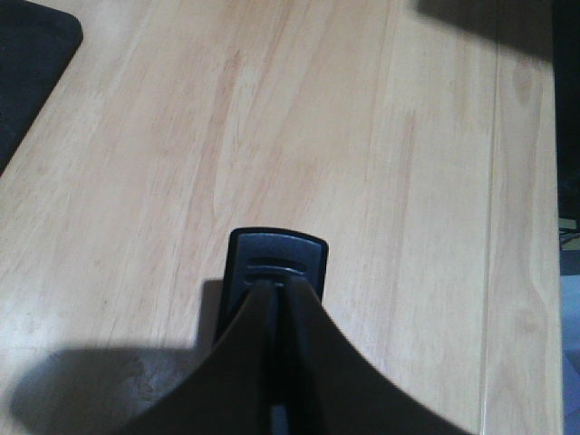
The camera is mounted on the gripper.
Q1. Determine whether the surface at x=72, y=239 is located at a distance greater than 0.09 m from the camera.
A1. Yep

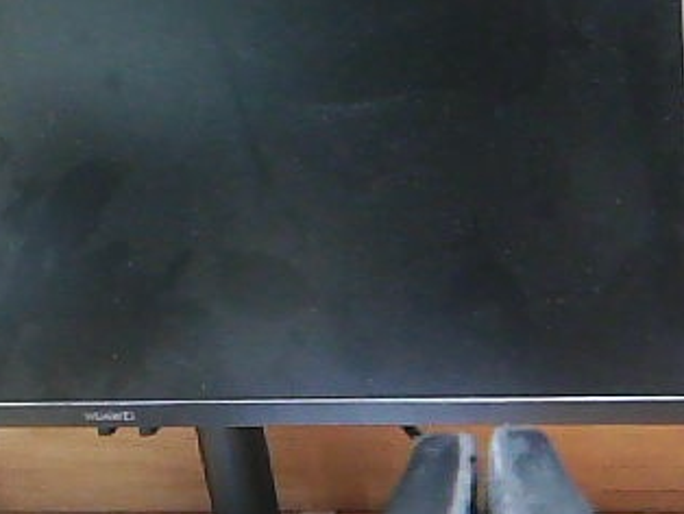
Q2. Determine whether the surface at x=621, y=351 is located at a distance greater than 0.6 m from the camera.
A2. Nope

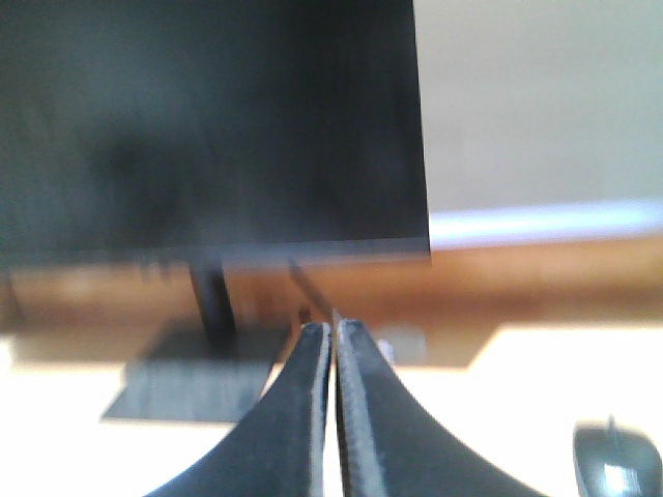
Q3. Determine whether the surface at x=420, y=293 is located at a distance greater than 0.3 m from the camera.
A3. Yep

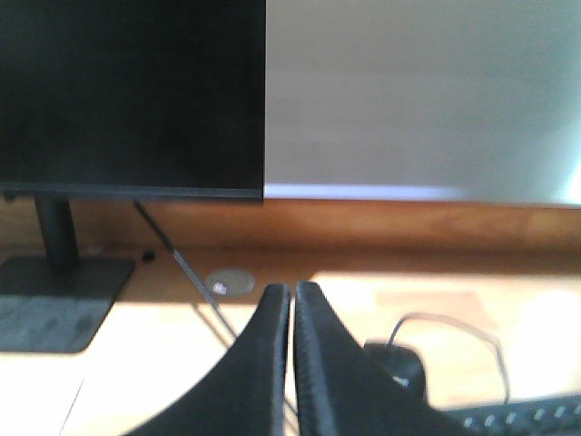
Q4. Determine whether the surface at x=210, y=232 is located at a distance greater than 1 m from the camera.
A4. Nope

